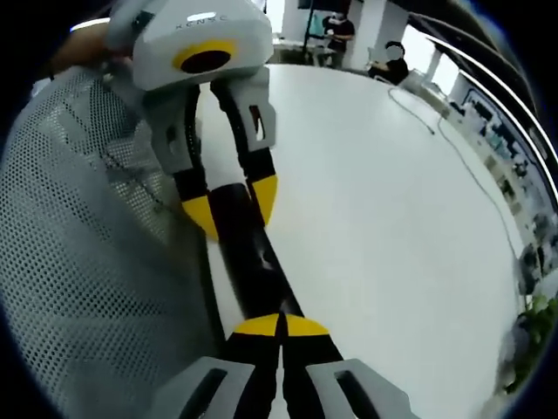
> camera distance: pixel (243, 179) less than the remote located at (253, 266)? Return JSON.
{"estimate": false}
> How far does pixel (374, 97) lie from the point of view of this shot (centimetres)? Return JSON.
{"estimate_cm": 41.5}
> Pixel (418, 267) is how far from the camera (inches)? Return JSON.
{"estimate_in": 6.5}
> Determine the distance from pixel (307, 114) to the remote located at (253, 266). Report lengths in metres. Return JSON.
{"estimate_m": 0.280}
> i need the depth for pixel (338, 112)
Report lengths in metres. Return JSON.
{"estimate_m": 0.311}
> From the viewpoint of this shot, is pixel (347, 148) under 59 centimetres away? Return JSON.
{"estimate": true}
